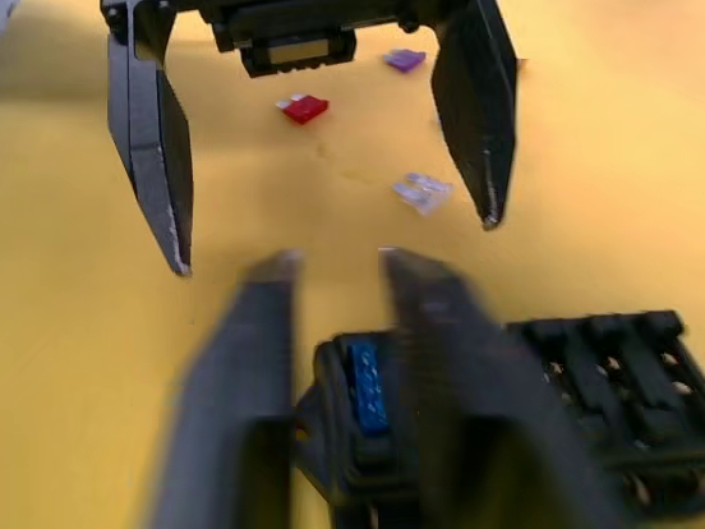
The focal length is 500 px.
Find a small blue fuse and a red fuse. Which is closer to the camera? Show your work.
Small blue fuse: at (368, 400), depth ≈ 10.9 cm
Red fuse: at (303, 107), depth ≈ 22.4 cm
Compare the depths: 10.9 < 22.4
Closer: small blue fuse
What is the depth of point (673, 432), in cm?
11.1
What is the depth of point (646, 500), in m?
0.113
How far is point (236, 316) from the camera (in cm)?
7.6
